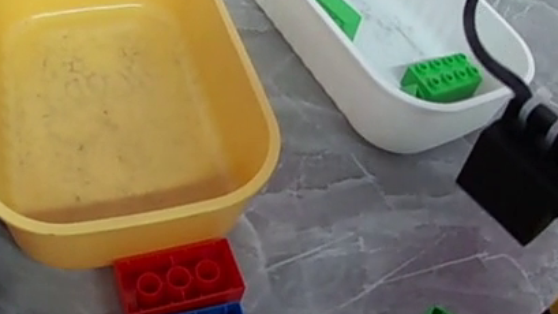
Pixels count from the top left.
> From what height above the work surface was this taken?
295 mm
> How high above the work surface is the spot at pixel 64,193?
0 mm
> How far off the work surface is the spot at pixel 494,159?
152 mm
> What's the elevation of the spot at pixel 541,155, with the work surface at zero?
162 mm
